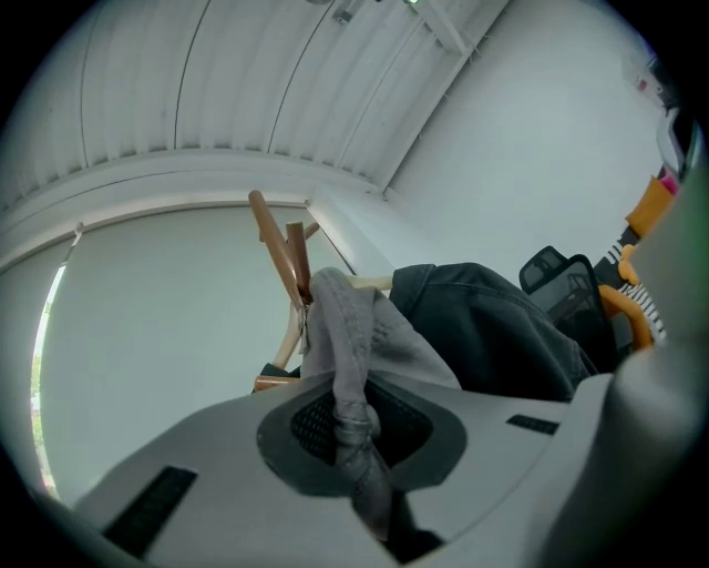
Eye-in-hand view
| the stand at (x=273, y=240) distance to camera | 250 mm. |
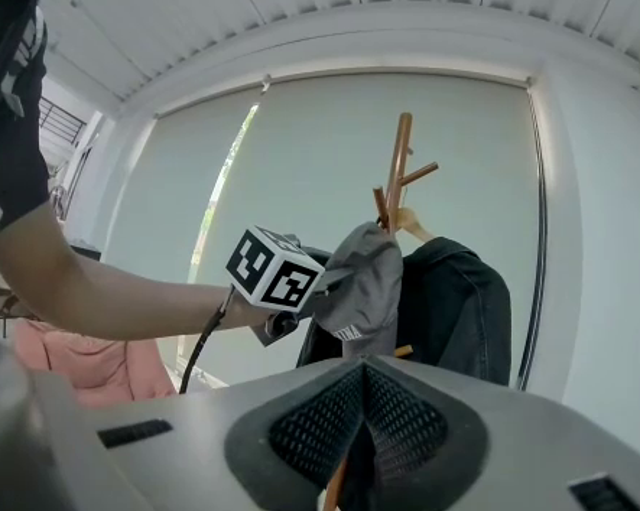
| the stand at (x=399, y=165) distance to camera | 449 mm. |
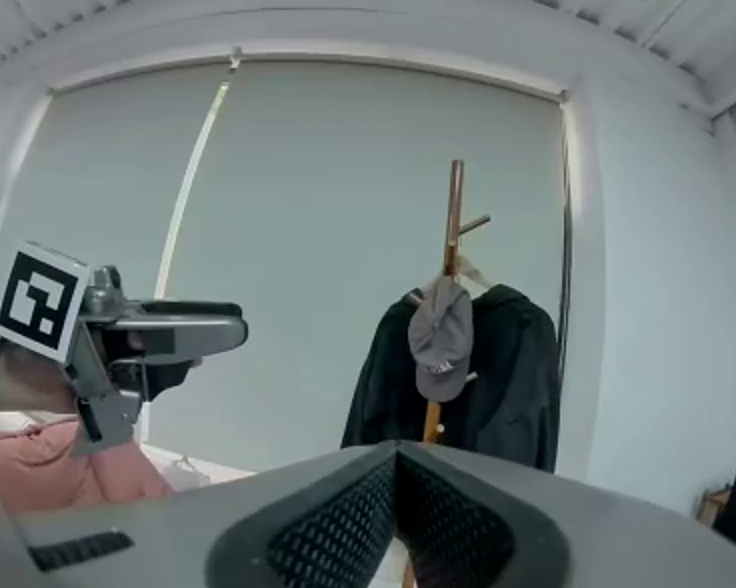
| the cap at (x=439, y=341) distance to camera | 605 mm. |
